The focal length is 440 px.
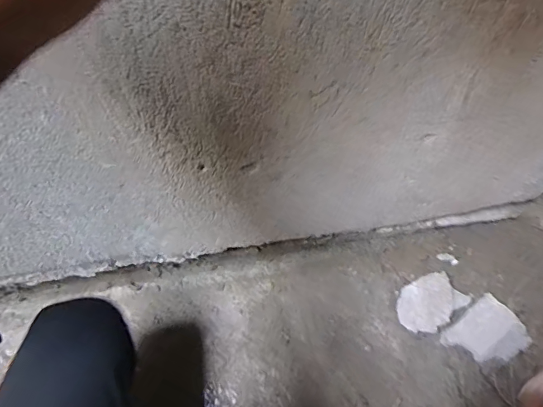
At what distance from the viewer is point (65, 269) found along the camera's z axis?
72.3 centimetres

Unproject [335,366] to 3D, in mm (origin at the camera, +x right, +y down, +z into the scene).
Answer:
(115, 295, 791)

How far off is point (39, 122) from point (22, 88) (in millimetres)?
47

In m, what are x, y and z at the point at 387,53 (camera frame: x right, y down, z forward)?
(0.106, -0.137, 0.400)

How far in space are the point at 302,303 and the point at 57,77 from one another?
0.613 meters

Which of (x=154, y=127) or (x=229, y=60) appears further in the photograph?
(x=154, y=127)

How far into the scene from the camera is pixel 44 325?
58.4 cm

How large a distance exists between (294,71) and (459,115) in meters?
0.222

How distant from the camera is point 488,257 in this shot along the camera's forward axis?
84.2 cm

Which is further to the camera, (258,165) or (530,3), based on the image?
(258,165)

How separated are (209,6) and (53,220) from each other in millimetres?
382

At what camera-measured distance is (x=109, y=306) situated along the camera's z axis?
0.613 m

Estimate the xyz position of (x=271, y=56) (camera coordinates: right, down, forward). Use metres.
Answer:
(0.000, -0.126, 0.374)

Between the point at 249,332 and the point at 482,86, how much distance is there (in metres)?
0.590

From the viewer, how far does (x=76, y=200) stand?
0.528 meters

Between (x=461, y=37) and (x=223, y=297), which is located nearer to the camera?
(x=461, y=37)

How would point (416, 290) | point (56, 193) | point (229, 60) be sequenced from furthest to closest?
point (416, 290) > point (56, 193) > point (229, 60)

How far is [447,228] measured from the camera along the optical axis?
2.831ft

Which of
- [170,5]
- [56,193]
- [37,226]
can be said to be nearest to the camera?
[170,5]

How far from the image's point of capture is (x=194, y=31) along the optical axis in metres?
0.339

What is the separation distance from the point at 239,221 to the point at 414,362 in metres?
0.411

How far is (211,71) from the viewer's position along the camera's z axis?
0.378 meters

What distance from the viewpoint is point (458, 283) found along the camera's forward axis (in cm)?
84.2
